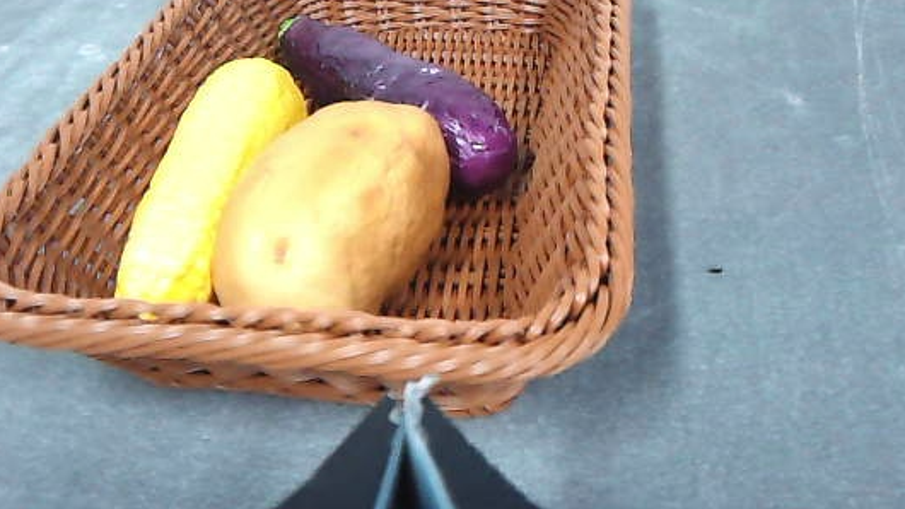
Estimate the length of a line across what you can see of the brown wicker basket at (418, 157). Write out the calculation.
Actual span ≈ 19.0 cm
Endpoints: (33, 157), (629, 157)
Apparent span = 629 - 33 = 596 px
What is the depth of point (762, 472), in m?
0.22
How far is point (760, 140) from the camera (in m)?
0.33
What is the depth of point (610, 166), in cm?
22.3
